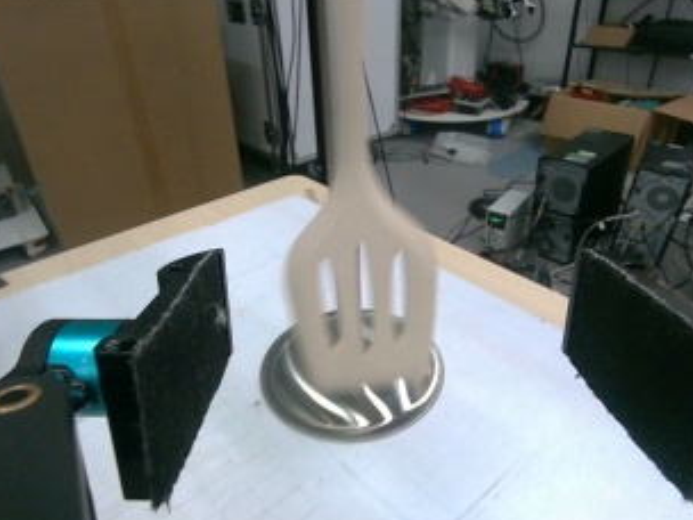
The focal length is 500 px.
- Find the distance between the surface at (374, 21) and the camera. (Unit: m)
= 2.45
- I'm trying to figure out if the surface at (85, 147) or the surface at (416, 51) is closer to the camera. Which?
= surface at (85, 147)
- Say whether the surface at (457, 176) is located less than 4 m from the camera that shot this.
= yes
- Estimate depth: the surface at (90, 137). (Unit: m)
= 1.74
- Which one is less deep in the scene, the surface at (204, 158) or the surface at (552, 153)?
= surface at (552, 153)
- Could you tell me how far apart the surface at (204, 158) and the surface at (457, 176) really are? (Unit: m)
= 1.17
